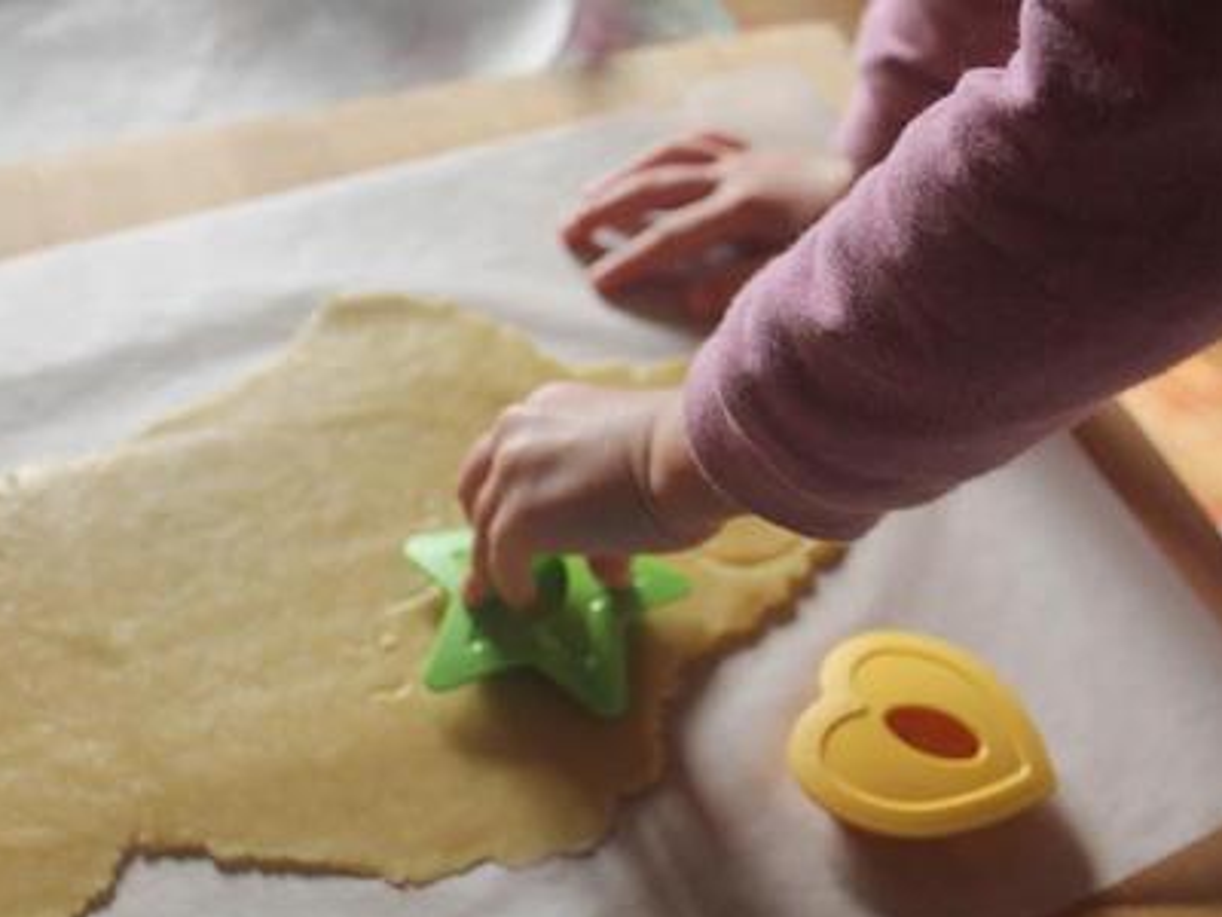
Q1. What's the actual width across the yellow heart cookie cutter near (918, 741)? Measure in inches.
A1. Just about 2.8 in.

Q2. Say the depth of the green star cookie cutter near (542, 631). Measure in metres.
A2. Depth: 0.708 m.

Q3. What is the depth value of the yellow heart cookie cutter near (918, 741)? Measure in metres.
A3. Around 0.700 m.

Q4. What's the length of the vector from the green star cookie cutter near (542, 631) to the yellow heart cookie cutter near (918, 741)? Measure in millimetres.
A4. That's roughly 109 mm.

